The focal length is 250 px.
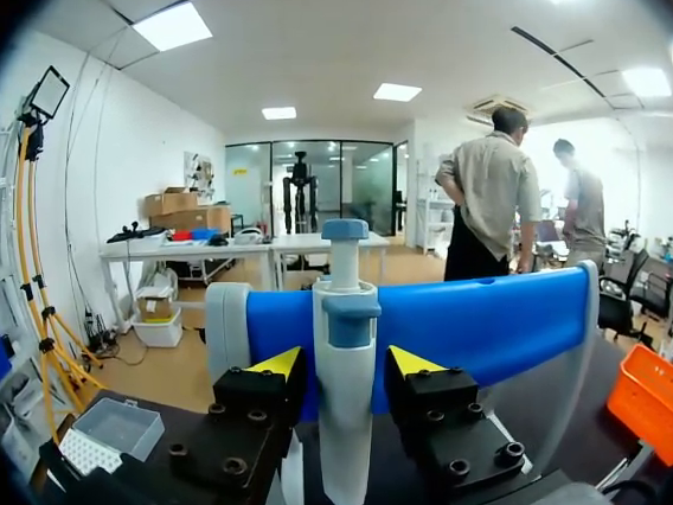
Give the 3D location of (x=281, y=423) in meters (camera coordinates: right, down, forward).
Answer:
(-0.018, 0.055, 0.067)

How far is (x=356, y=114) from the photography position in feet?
13.902

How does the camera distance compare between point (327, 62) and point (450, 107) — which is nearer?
point (327, 62)

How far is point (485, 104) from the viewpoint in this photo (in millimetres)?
2883

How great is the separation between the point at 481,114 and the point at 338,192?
3.531 metres

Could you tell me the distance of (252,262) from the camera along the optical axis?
382.2 cm

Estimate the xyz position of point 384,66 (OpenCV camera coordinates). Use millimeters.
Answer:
(542, -2179, 2326)

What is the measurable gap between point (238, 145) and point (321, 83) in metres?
3.107

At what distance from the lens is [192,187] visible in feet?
11.866

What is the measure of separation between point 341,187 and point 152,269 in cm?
434.0

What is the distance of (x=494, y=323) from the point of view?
121 millimetres

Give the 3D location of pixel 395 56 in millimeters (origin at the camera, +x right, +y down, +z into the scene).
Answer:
(609, -2113, 2044)

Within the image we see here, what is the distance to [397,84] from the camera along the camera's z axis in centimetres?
280.2

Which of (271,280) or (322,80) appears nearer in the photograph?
(271,280)

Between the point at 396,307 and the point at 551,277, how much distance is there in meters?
0.129

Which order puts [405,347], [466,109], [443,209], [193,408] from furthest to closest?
[443,209]
[466,109]
[193,408]
[405,347]

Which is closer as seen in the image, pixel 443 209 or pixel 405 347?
pixel 405 347

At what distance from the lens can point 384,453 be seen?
24.7 cm

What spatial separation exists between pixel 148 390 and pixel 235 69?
10.345 ft

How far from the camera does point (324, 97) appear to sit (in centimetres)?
338.3

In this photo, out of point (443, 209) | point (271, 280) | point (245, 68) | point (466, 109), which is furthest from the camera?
point (443, 209)

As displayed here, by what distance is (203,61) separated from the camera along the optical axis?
179.8cm

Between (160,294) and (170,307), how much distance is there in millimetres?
458
